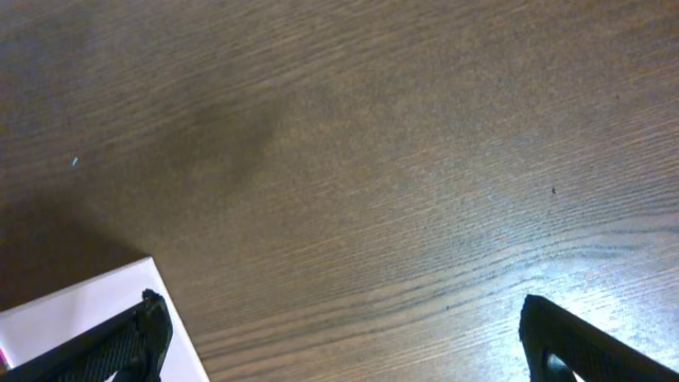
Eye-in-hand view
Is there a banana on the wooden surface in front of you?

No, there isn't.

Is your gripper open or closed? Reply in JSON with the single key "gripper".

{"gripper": "open"}

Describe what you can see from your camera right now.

A brown wooden surface with visible grain fills most of the view, with a bright patch of reflected light at the lower right. A flat-looking white object with a straight-edged corner is partly in view at the lower left. The two dark gripper fingers show at the bottom edge, one on each side.

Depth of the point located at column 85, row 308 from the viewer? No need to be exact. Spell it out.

twenty-three centimetres

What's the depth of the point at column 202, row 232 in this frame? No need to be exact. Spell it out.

twenty-three centimetres

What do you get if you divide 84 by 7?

Dividing 84 by 7 gives 12.

